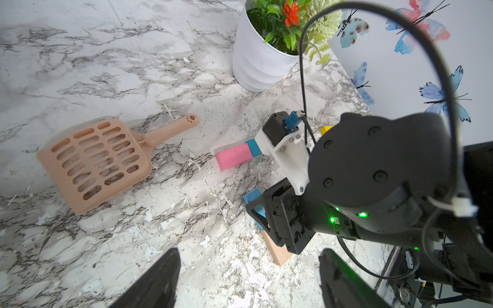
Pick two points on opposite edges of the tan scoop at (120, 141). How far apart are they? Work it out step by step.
Physical span ≈ 8.6 cm
Edges: (107, 119), (142, 179)
Span in pixels = √((142 − 107)² + (179 − 119)²) = 69 px
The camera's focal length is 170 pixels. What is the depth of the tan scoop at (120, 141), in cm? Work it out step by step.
Depth = focal length × physical span / span in pixels = 170 × 8.6 / 69 = 21.2 cm
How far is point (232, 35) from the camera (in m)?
0.41
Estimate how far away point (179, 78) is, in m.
0.32
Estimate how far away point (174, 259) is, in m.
0.09
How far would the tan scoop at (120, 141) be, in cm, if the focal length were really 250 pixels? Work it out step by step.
Depth = focal length × physical span / span in pixels = 250 × 8.6 / 69 = 31.2 cm
